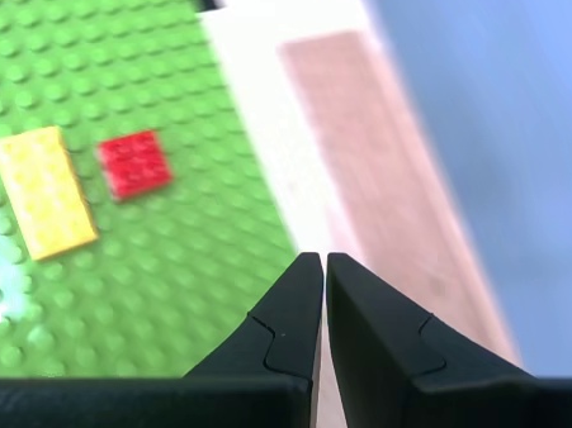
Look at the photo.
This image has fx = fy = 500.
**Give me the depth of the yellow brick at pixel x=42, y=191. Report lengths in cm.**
26 centimetres

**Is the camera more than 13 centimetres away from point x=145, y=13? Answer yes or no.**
yes

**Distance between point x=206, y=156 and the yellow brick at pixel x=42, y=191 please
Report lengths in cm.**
10 centimetres

